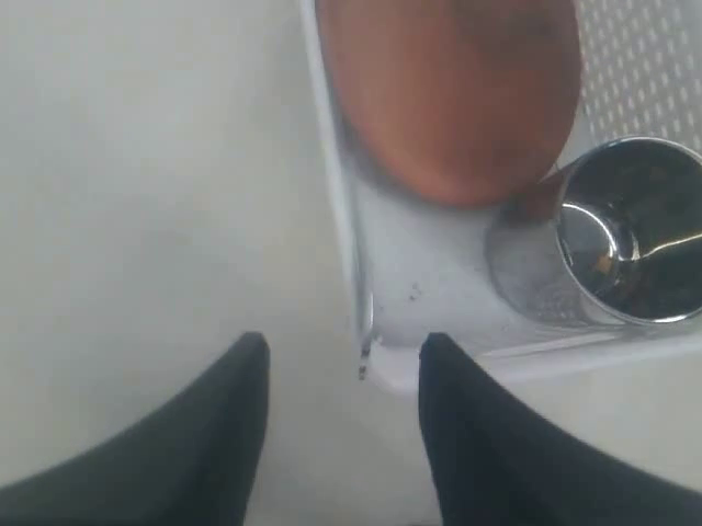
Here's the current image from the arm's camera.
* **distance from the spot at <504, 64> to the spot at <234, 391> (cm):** 18.6
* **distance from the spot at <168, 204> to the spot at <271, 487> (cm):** 13.6
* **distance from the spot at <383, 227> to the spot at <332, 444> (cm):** 9.9
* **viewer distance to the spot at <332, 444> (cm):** 23.9
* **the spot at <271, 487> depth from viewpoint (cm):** 23.5
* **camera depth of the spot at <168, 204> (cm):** 25.7
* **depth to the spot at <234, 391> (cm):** 8.8
